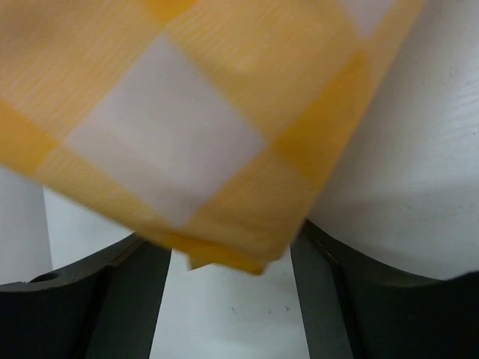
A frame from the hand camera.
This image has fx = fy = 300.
<question>how much to nudge the hand left or right for the cloth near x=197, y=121
In meters, please.</question>
<answer>For the fingers to line up with the cloth, the hand should shift 0.009m left.</answer>
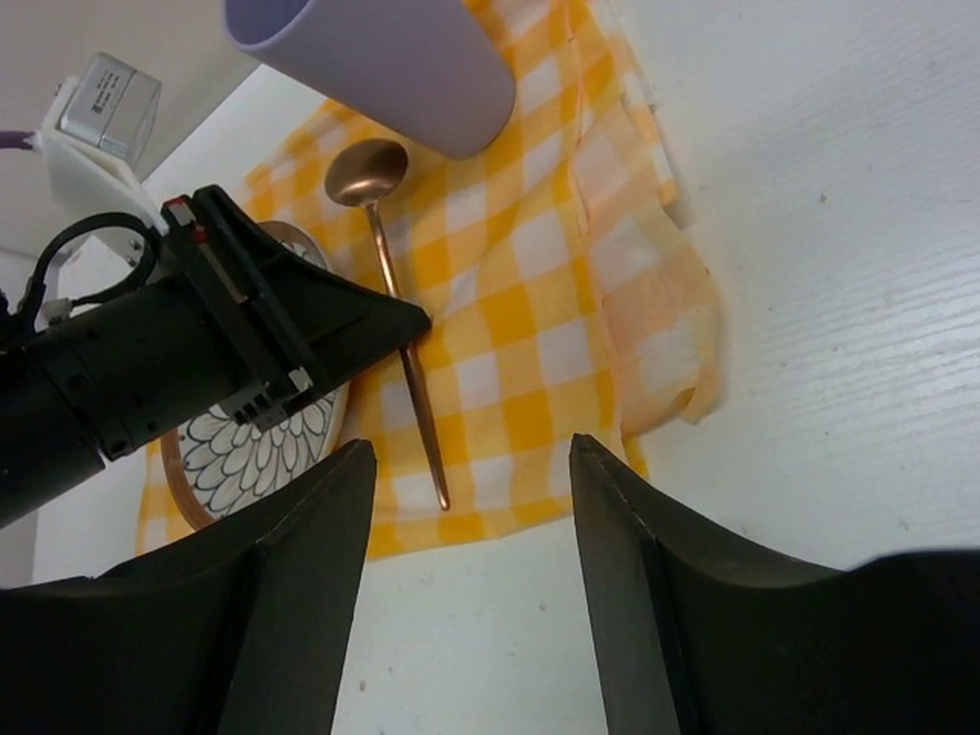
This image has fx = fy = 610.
<question>how much to nudge the hand left or right for the cloth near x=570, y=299
In meters, please.</question>
<answer>For the fingers to line up with the cloth, the hand should shift 0.039m right.</answer>
